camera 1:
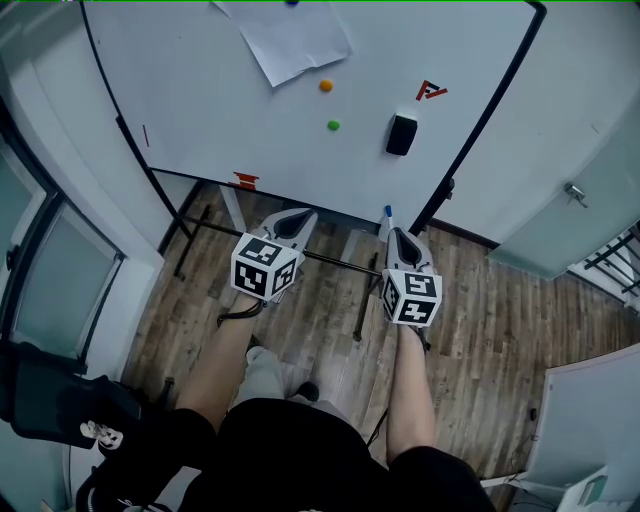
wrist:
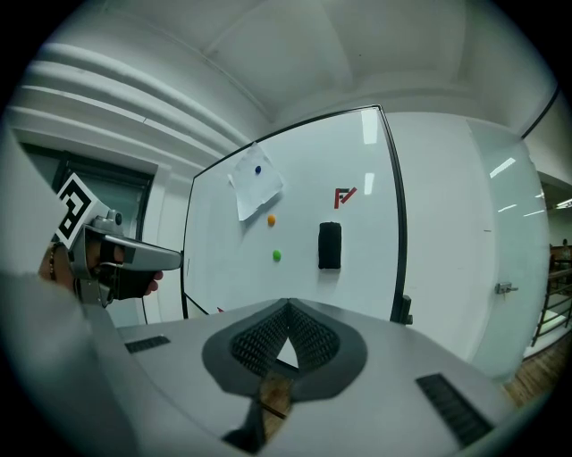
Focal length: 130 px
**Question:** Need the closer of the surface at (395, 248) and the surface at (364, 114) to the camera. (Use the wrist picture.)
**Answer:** the surface at (395, 248)

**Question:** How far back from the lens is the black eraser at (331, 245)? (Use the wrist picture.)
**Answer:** 0.312 m

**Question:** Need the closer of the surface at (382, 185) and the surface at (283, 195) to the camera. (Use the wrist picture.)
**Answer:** the surface at (382, 185)

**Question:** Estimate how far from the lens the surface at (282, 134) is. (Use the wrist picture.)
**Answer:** 0.478 m

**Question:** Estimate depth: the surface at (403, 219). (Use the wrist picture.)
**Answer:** 0.260 m

